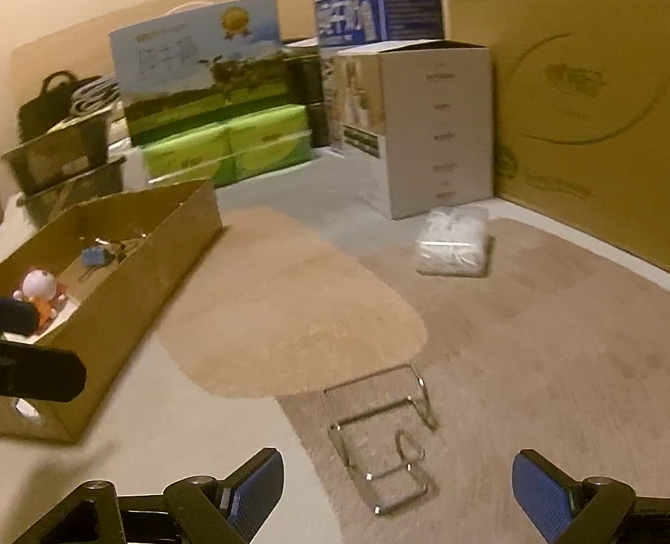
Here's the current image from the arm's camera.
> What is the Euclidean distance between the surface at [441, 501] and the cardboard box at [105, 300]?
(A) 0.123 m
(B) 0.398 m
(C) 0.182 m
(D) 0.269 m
D
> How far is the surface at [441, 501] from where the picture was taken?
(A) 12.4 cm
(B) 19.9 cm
B
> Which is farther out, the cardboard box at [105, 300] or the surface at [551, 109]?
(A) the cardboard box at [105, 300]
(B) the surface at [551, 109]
B
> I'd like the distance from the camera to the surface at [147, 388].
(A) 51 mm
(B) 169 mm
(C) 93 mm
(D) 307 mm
D
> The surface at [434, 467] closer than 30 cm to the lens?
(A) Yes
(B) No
A
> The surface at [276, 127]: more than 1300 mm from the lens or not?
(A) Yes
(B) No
B
